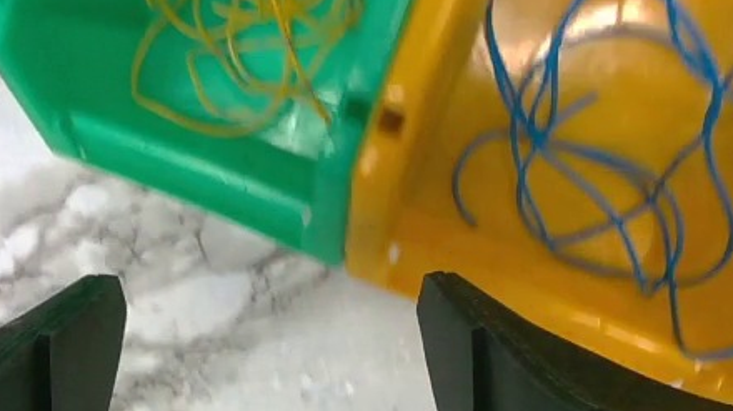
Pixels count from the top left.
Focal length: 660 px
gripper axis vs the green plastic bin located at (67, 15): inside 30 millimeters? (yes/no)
no
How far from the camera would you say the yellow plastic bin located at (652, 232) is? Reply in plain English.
The yellow plastic bin located at (652, 232) sits about 214 millimeters away.
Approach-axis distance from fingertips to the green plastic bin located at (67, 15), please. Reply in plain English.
The green plastic bin located at (67, 15): 101 millimeters.
